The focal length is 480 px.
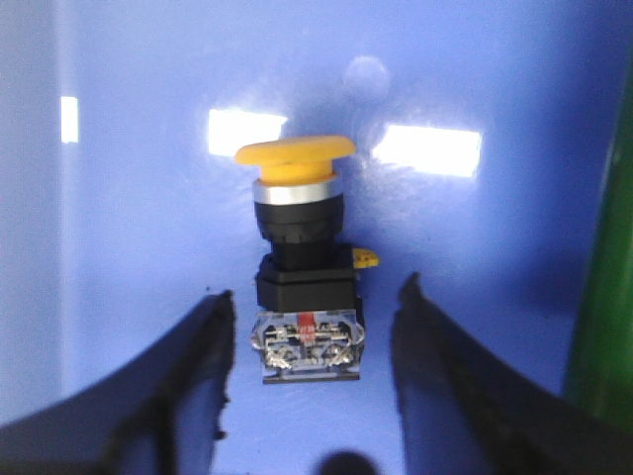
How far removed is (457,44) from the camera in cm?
16.3

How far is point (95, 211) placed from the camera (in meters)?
0.181

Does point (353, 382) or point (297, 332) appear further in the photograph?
point (353, 382)

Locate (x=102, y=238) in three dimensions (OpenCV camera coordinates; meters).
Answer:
(-0.080, 0.009, 0.182)

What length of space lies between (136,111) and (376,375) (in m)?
0.131

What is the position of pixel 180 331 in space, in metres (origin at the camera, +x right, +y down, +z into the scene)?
(-0.028, 0.023, 0.099)

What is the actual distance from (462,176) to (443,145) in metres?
0.013

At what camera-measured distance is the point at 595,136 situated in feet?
0.527

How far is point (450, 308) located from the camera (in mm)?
176

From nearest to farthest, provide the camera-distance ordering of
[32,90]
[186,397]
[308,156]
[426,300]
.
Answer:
[186,397], [426,300], [308,156], [32,90]

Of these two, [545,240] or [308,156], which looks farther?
[545,240]

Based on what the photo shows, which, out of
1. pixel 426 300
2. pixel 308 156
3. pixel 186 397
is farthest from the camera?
pixel 308 156

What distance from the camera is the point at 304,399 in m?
0.188

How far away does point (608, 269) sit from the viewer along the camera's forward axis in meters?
0.123

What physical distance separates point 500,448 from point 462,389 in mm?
12

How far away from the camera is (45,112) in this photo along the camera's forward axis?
168 mm

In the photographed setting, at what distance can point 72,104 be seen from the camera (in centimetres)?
17.3

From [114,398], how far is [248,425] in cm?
13.0

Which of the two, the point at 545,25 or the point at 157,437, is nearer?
the point at 157,437

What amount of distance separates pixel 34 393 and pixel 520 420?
0.180 meters

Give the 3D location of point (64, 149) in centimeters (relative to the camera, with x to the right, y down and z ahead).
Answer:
(-9.1, -2.4, 17.5)

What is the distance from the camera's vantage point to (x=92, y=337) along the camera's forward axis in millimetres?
189
